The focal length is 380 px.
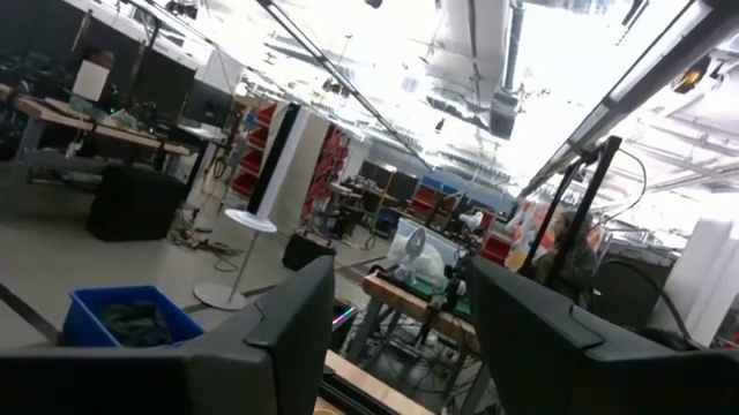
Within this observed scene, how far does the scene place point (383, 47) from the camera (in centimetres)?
477.6

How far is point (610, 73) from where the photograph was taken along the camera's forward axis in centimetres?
322.4

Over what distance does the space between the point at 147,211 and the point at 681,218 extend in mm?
5879

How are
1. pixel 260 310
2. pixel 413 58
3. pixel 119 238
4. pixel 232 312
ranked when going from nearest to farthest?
pixel 260 310 → pixel 232 312 → pixel 119 238 → pixel 413 58

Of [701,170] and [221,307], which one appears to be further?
[701,170]

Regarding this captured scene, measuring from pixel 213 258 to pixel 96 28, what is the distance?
7.515 feet

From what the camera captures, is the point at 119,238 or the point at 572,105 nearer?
the point at 119,238

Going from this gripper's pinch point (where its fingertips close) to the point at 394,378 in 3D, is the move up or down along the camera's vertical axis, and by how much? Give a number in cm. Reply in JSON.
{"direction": "down", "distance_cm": 101.5}

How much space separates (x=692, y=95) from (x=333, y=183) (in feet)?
13.258

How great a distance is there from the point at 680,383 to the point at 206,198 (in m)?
5.008

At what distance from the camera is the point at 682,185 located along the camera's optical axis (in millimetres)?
4397

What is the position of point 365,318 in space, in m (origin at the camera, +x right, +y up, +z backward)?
(-0.032, -0.542, -1.867)

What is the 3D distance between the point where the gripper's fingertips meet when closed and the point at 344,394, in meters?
0.726

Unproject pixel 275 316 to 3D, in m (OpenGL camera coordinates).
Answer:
(-0.018, -0.019, -0.068)

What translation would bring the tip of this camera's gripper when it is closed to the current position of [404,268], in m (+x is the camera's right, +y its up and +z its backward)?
(0.163, -0.286, -1.869)

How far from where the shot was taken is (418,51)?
4.449 metres

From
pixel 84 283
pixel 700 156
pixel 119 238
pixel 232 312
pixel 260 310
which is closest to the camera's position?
pixel 260 310

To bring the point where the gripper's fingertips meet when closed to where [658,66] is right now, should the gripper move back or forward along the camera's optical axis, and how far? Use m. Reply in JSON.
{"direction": "forward", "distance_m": 1.675}

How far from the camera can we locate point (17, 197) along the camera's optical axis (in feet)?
9.062

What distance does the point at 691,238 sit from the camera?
4429 millimetres

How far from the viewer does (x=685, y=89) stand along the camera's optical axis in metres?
2.748

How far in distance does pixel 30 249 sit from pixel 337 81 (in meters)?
4.018

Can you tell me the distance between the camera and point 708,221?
4275 mm

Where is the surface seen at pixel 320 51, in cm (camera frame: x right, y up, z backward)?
(-71.2, 220.4, -515.3)

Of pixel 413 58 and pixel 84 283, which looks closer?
pixel 84 283

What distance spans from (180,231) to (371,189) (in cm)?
268.2

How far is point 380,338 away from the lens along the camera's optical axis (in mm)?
2579
